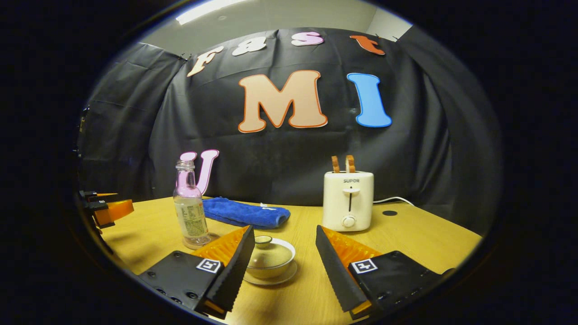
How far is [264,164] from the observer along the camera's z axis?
2.175 ft

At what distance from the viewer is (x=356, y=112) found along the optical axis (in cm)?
56.8

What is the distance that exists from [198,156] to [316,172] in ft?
2.195

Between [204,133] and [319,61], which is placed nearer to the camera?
[319,61]

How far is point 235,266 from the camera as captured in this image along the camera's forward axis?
0.223 ft

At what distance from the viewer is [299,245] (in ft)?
0.955

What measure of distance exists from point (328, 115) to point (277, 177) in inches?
15.41

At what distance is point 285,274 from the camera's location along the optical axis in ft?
0.528

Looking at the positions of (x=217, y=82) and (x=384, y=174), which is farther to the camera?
(x=217, y=82)

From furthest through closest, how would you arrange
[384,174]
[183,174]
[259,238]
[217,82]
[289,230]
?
[217,82], [384,174], [289,230], [183,174], [259,238]

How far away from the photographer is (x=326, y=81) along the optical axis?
0.575 m

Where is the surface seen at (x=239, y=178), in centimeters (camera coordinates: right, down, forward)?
(-25.1, 6.8, 69.3)

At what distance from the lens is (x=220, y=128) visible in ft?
2.272

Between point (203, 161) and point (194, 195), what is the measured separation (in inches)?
21.51

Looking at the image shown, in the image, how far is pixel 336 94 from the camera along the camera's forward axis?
0.573m

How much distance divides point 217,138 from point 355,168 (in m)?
0.704

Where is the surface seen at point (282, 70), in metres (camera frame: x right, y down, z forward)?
(-0.036, -0.569, 0.605)
